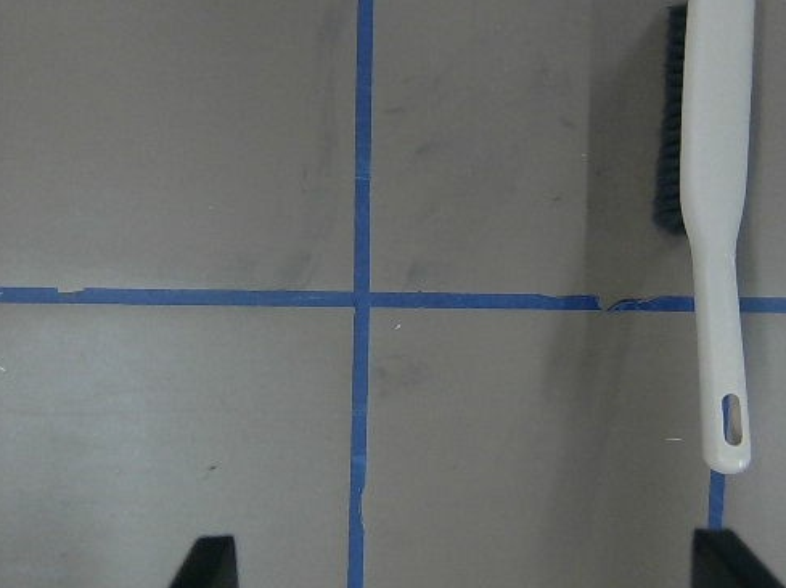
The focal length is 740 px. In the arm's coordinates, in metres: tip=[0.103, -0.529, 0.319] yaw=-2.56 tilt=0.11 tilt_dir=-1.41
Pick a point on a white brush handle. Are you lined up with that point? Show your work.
White brush handle: at (720, 10)
Spot straight below the gripper: (404, 372)
Offset right in the image ~ 0.183 m
Offset up in the image ~ 0.211 m
Image right, in the arm's axes = (cos(yaw), sin(yaw)) = (cos(-2.56), sin(-2.56)) = (-0.836, -0.549)
Image up, in the arm's axes = (-sin(yaw), cos(yaw)) = (0.549, -0.836)
Move = offset right * image right + offset up * image up = 0.183 * (-0.836, -0.549) + 0.211 * (0.549, -0.836) = (-0.037, -0.277) m
New position = tip + move = (0.103, -0.529) + (-0.037, -0.277) = (0.066, -0.806) m
Length of the move = sqrt((-0.037)**2 + (-0.277)**2) = 0.279 m
Lined up (within 0.02 m)? 0.279 >= 0.02, so no
